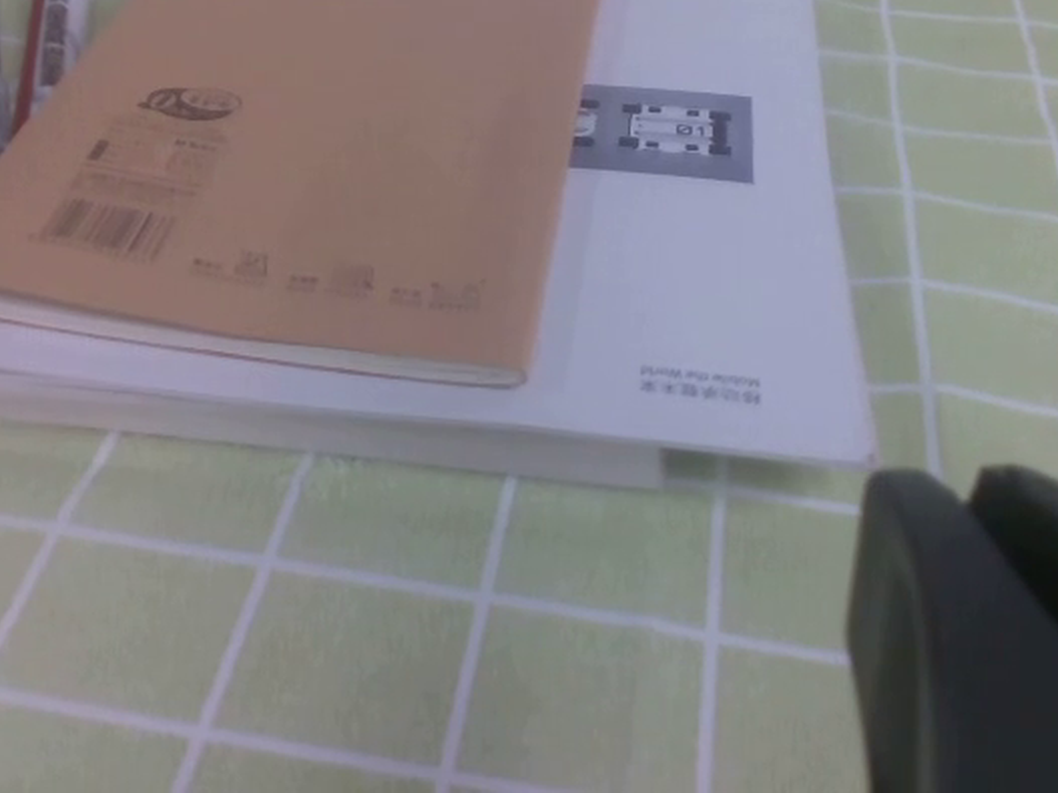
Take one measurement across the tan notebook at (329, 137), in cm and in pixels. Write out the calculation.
True size: about 14.1 cm
Edges: (50, 98), (565, 170)
Apparent size = sqrt((565 - 50)^2 + (170 - 98)^2) = 520 px
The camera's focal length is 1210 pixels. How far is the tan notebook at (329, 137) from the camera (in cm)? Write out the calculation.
Depth = focal length * true size / apparent size = 1210 * 14.1 / 520 = 32.8 cm
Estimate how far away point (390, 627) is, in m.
0.250
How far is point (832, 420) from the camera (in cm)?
26.7
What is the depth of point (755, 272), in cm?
30.4
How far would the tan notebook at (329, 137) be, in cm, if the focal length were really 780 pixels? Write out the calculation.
Depth = focal length * true size / apparent size = 780 * 14.1 / 520 = 21.1 cm
